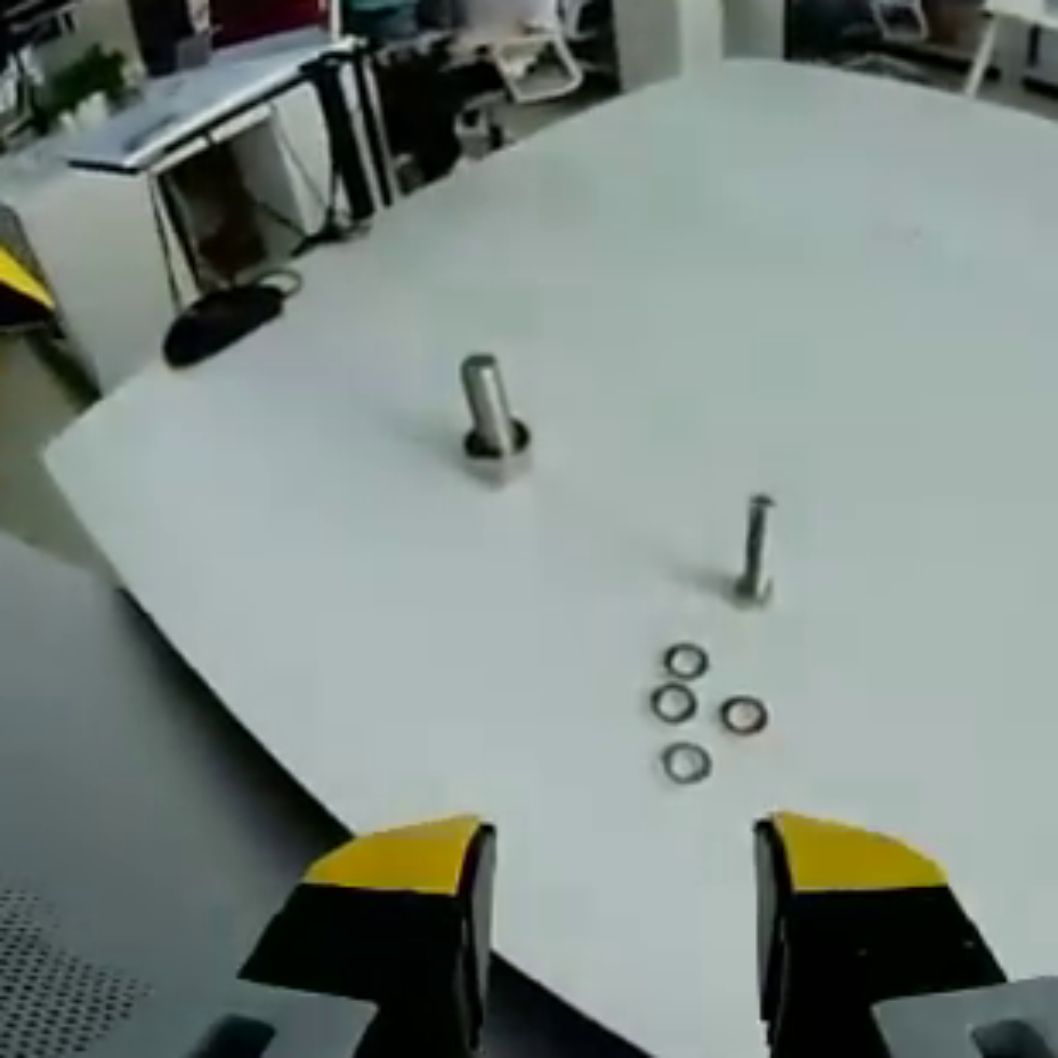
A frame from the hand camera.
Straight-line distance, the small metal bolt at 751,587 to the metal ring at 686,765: 8 centimetres.
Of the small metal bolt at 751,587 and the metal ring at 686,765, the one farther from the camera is the small metal bolt.
